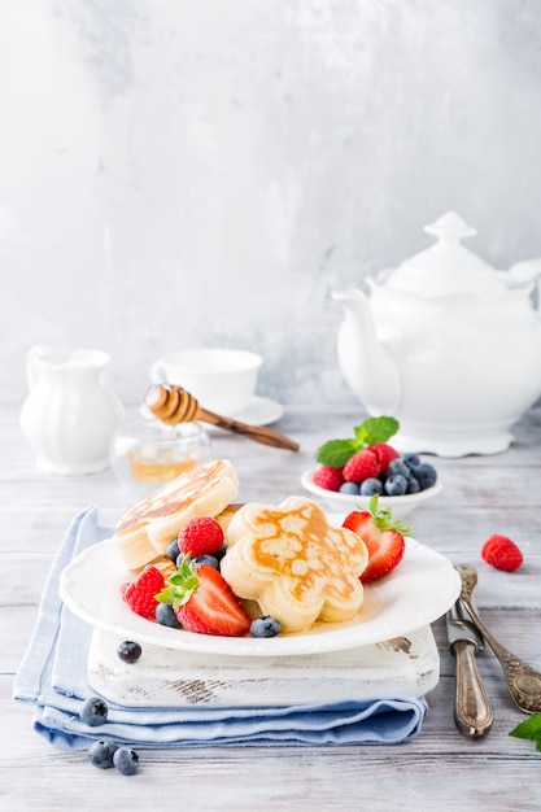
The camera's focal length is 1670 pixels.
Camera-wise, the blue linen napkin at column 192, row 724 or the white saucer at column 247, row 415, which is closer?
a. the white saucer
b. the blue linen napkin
b. the blue linen napkin
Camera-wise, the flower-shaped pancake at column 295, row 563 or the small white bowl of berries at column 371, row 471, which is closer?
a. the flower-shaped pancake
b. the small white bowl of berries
a. the flower-shaped pancake
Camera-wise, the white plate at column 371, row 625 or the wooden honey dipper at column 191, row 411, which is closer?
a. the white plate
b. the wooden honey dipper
a. the white plate
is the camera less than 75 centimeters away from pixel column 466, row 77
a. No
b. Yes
a. No
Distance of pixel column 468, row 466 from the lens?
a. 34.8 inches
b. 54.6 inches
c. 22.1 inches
b. 54.6 inches
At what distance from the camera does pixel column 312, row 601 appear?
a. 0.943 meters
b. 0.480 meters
a. 0.943 meters
